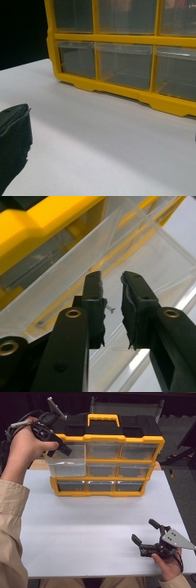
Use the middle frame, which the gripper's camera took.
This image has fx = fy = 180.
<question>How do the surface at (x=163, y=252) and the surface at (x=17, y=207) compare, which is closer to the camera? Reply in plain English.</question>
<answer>Of the surface at (x=163, y=252) and the surface at (x=17, y=207), the camera is closer to the surface at (x=17, y=207).</answer>
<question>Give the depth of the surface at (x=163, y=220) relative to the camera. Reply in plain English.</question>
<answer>The surface at (x=163, y=220) has a depth from the camera of 401 millimetres.</answer>
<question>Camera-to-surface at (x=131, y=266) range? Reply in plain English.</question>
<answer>The surface at (x=131, y=266) is at a depth of 429 millimetres.</answer>
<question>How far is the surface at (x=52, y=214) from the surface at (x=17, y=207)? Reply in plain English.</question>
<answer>The segment joining the surface at (x=52, y=214) and the surface at (x=17, y=207) has a length of 19 millimetres.</answer>
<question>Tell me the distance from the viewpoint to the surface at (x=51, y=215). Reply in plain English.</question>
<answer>The distance from the camera to the surface at (x=51, y=215) is 100 millimetres.</answer>
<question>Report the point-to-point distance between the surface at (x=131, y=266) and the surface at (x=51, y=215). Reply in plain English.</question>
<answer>Measured in 3D, the distance from the surface at (x=131, y=266) to the surface at (x=51, y=215) is 347 millimetres.</answer>
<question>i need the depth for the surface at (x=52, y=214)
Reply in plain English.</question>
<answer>From the viewpoint of this photo, the surface at (x=52, y=214) is 100 millimetres away.</answer>
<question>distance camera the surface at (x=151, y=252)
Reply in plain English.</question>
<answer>From where the picture was taken, the surface at (x=151, y=252) is about 444 millimetres away.</answer>
